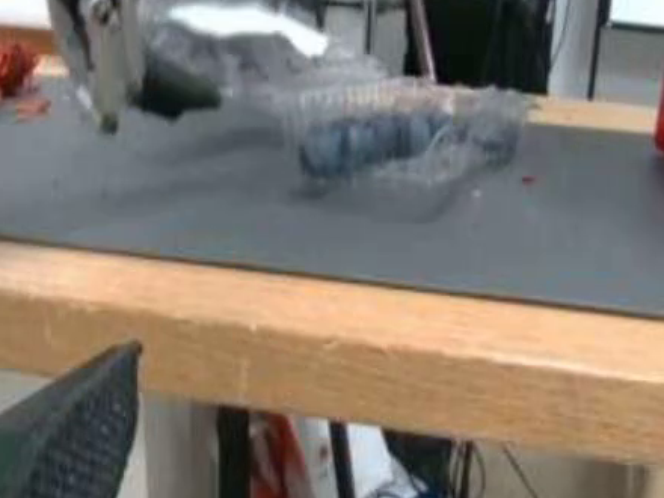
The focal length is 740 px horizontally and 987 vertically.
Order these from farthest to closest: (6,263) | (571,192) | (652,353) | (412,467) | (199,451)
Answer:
(412,467), (199,451), (571,192), (6,263), (652,353)

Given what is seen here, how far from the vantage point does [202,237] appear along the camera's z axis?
30.0cm

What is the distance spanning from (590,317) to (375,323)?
76 millimetres

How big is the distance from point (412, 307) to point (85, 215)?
0.498ft

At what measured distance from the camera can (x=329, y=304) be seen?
24.9 centimetres

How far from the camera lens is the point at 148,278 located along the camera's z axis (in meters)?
0.263

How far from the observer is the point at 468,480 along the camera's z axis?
5.295 ft

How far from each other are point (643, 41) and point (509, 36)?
3.352ft

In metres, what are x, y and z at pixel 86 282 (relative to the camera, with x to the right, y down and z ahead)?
(-0.083, 0.009, 0.255)

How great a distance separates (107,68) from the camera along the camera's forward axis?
0.331m

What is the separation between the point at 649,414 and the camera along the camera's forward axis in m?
0.211

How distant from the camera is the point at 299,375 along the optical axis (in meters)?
0.231

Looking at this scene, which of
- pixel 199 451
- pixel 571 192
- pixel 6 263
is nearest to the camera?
pixel 6 263

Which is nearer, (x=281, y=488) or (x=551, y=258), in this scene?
(x=551, y=258)

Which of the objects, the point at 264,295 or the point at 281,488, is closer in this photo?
the point at 264,295

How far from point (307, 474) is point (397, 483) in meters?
0.196

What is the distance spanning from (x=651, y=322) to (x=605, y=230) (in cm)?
10.1

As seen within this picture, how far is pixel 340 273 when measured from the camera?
0.890 feet

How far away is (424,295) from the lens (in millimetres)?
261

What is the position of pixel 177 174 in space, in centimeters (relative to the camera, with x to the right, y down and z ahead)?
(-8.0, -2.8, 39.2)

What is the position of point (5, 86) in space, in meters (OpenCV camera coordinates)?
(-0.241, -0.089, 0.570)

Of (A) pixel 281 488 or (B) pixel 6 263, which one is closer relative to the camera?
(B) pixel 6 263

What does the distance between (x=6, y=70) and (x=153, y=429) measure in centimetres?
60.7
